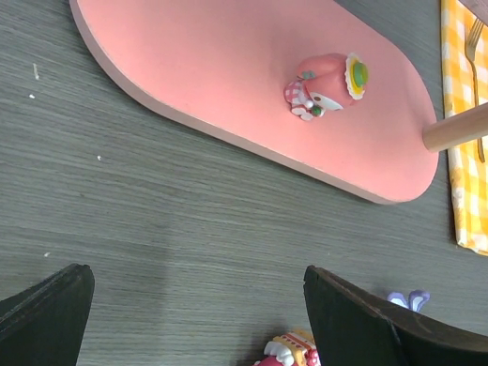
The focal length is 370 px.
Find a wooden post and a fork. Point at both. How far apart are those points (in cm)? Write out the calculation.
Wooden post: at (480, 121), depth ~ 34.5 cm
Fork: at (474, 33), depth ~ 54.0 cm
Gap across the image ~ 23.2 cm
Depth gap = 54.0 - 34.5 = 19.5 cm
Straight-line distance = sqrt(gap across the image**2 + depth gap**2) = sqrt(23.2**2 + 19.5**2) = 30.3 cm
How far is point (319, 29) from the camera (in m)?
0.333
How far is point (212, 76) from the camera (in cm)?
26.8
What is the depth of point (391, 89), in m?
0.374
